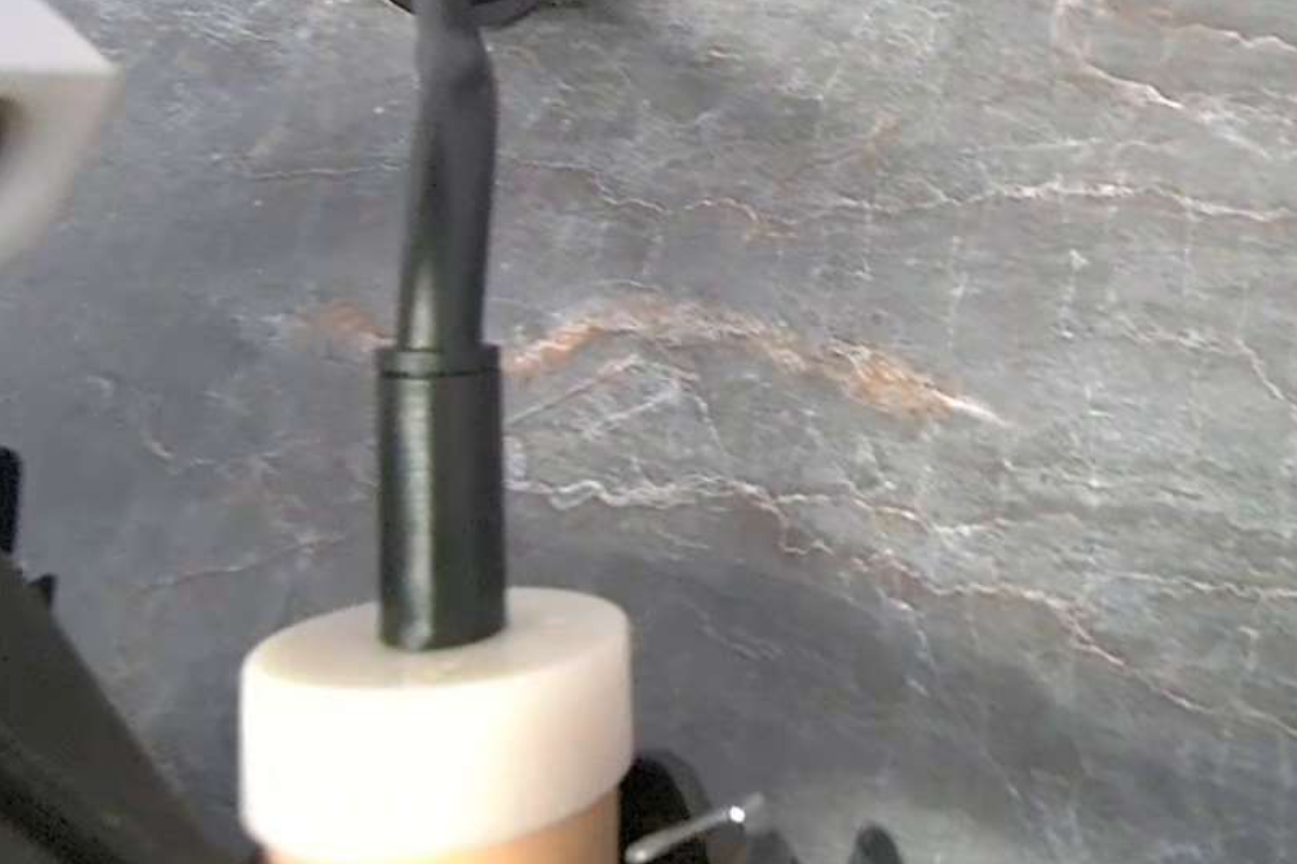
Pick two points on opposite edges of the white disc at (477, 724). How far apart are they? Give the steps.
Actual size ≈ 4.6 cm
Edge pixels: (239, 748), (631, 709)
Apparent size = √((631 − 239)² + (748 − 709)²) = 394 px
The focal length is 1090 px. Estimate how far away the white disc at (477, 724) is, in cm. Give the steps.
Depth = focal length × actual size / apparent size = 1090 × 4.6 / 394 = 12.7 cm
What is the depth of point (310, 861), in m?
0.125
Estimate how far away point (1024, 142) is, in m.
0.244
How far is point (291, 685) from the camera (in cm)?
12.7
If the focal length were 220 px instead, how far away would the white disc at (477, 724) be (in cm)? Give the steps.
Depth = focal length × actual size / apparent size = 220 × 4.6 / 394 = 2.6 cm
